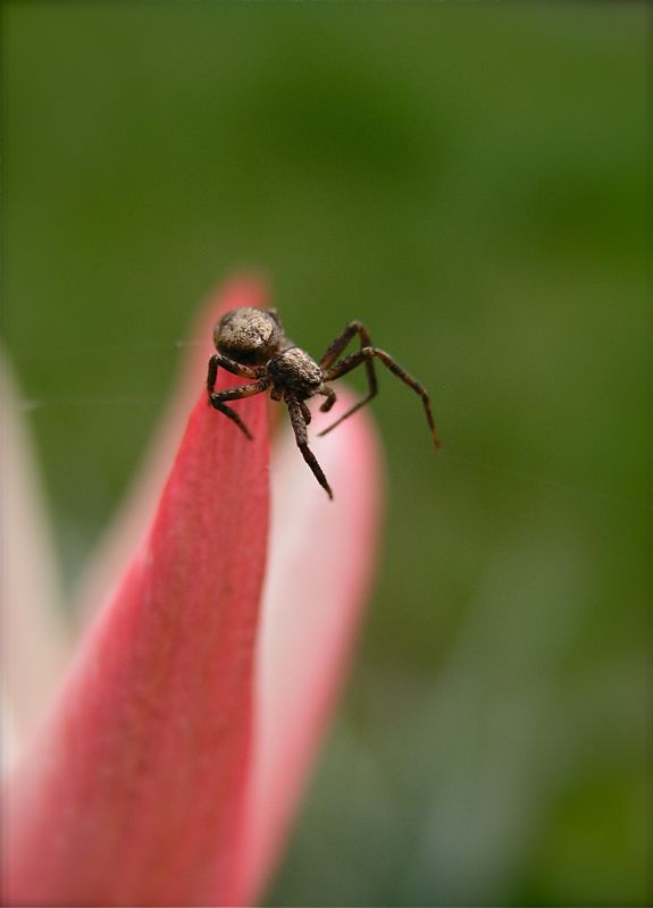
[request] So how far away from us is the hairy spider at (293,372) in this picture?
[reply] That's 102mm.
